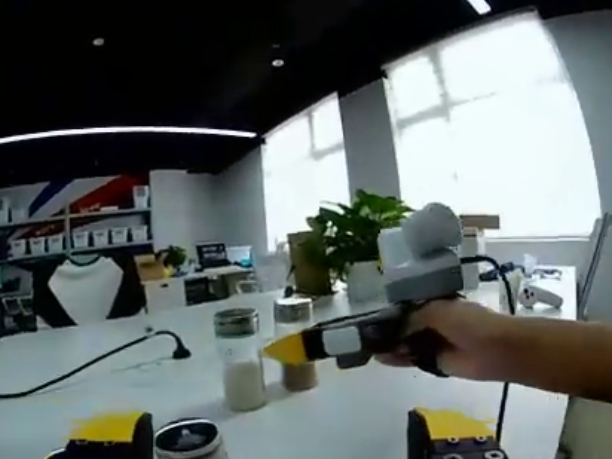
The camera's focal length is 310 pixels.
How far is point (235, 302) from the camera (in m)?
1.214
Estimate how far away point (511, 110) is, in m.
1.576
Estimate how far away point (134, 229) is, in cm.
455.1
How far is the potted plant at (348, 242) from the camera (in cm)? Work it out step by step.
Physical span ≈ 29.6 cm
Edge pixels: (336, 276), (368, 193)
Span in the image = √((368 - 336)² + (276 - 193)²) = 89 px
Distance from the camera = focal length × physical span / span in the image = 310 × 29.6 / 89 = 103.1 cm
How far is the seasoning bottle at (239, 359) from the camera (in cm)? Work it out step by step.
Physical span ≈ 4.5 cm
Edge pixels: (223, 361), (260, 357)
Span in the image = √((260 - 223)² + (361 - 357)²) = 37 px
Distance from the camera = focal length × physical span / span in the image = 310 × 4.5 / 37 = 37.7 cm
